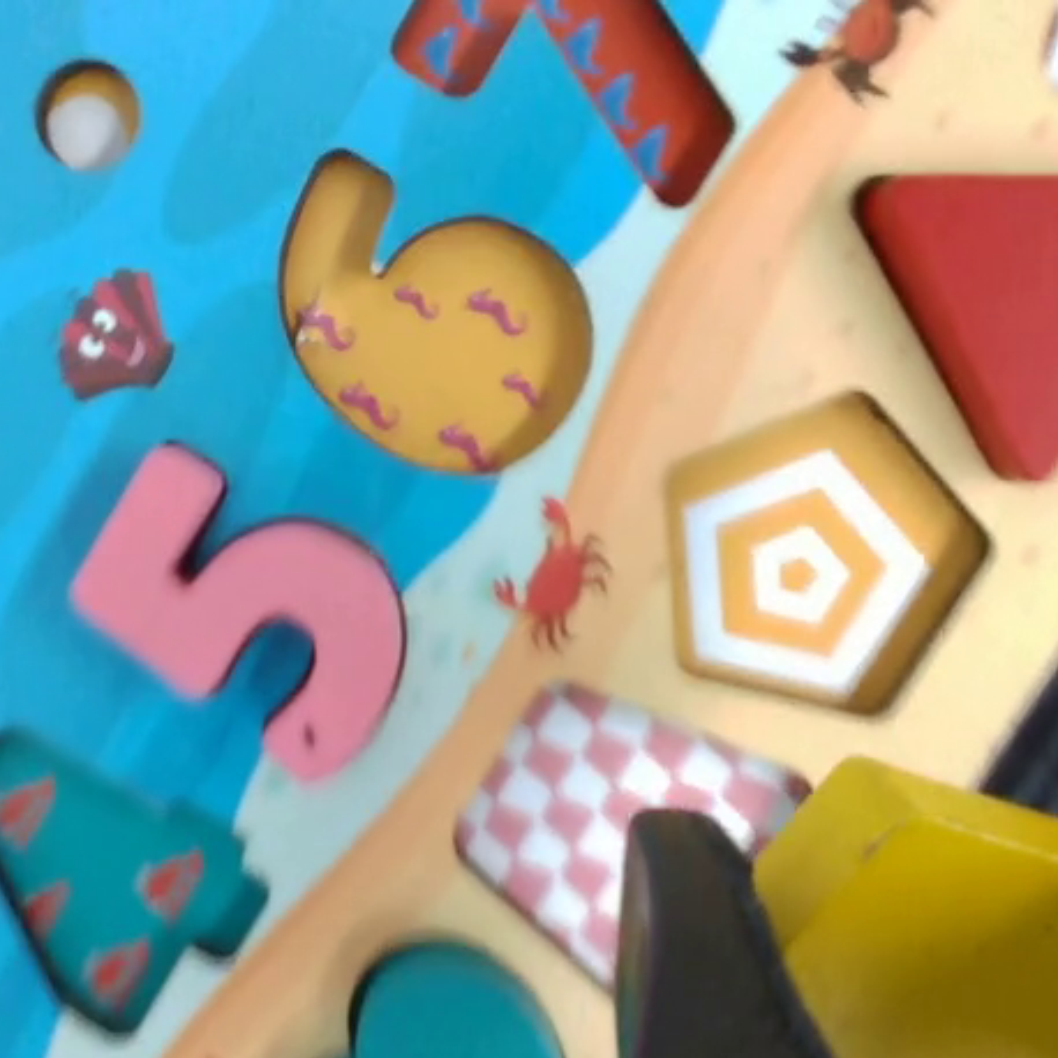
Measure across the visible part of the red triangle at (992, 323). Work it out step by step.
Real size ≈ 3.1 cm
Opposite edges: (992, 179), (992, 465)
Size in the image = 465 − 179 = 286 px
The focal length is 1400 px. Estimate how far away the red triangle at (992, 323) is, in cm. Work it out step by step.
Distance from the camera = focal length × real size / size in the image = 1400 × 3.1 / 286 = 15.2 cm
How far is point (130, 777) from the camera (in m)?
0.168
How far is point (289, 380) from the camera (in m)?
0.164
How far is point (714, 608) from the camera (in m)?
0.163
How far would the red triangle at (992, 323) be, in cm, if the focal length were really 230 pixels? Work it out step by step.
Distance from the camera = focal length × real size / size in the image = 230 × 3.1 / 286 = 2.5 cm
